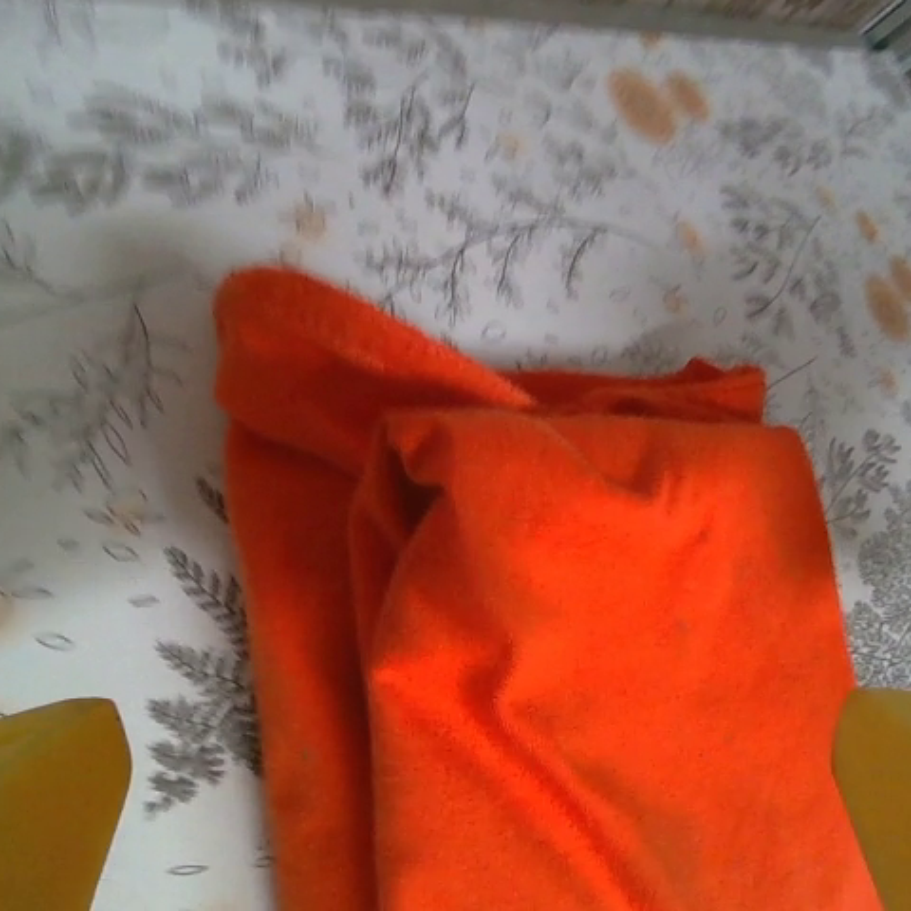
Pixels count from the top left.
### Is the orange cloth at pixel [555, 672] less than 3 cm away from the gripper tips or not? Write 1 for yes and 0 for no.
0

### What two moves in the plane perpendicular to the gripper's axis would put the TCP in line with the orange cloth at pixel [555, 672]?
right by 1.6 cm / down by 3.5 cm

